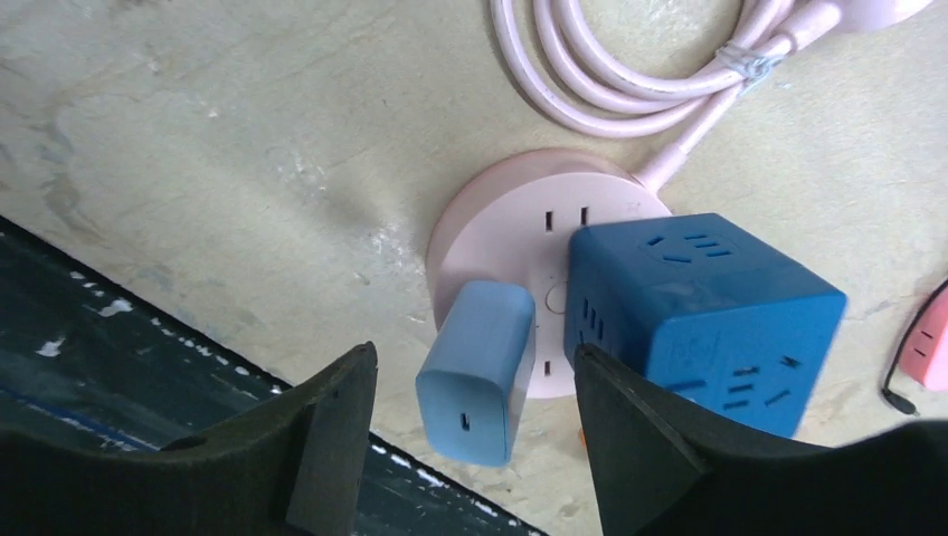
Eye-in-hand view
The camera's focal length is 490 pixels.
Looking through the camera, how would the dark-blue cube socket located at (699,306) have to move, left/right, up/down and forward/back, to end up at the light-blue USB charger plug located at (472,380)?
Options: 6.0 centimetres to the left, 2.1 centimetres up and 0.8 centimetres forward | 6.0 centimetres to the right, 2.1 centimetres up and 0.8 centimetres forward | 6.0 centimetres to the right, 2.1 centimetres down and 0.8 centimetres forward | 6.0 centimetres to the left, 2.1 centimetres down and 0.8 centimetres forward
6.0 centimetres to the left, 2.1 centimetres down and 0.8 centimetres forward
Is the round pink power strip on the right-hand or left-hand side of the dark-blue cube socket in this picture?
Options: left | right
left
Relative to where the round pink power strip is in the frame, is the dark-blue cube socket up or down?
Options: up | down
down
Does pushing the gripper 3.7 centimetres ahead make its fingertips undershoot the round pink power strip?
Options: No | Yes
Yes
